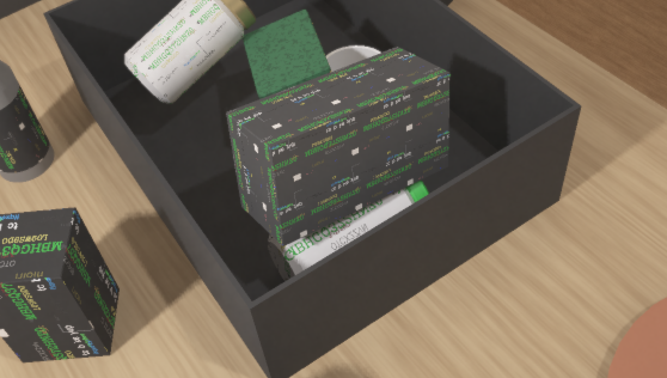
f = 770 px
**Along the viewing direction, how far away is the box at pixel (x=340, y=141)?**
55.9 centimeters

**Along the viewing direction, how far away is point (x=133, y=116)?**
79.9 centimeters

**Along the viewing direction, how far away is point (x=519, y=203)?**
65.0 centimeters

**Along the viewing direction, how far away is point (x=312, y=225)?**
58.2 centimeters

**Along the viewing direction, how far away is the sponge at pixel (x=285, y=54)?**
68.8 centimeters

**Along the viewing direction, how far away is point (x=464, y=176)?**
56.7 centimeters

